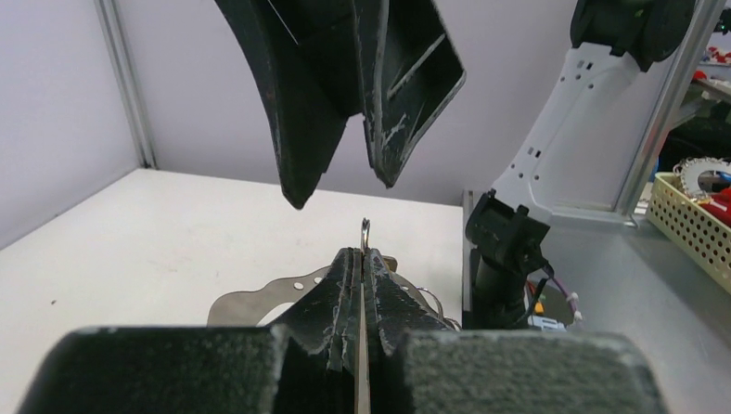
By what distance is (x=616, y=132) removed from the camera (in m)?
0.697

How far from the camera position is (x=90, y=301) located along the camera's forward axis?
525mm

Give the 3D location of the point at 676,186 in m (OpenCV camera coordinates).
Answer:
(0.552, -0.037, 0.704)

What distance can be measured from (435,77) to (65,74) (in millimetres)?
797

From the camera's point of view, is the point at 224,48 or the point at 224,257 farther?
the point at 224,48

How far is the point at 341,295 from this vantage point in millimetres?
96

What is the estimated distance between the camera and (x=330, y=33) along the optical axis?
0.656 ft

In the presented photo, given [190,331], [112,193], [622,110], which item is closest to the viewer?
[190,331]

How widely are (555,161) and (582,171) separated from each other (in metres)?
0.359

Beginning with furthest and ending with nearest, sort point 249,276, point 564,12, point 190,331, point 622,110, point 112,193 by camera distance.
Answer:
point 112,193
point 622,110
point 564,12
point 249,276
point 190,331

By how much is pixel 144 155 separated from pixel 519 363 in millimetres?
1048

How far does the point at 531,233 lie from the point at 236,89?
639 millimetres

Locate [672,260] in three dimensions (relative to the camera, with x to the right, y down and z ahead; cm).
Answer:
(49.2, 8.6, 63.8)

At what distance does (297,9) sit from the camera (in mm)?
194

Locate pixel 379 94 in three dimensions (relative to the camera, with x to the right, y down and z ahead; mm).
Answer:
(6, -45, 159)

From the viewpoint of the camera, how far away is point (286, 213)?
28.54 inches

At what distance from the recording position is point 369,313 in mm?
87

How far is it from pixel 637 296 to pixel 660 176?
27.1 cm

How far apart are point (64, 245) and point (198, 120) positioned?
0.367 metres

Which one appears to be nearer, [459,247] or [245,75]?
[459,247]

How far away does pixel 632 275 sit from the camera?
0.602m

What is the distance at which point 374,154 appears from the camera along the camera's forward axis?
0.513 feet
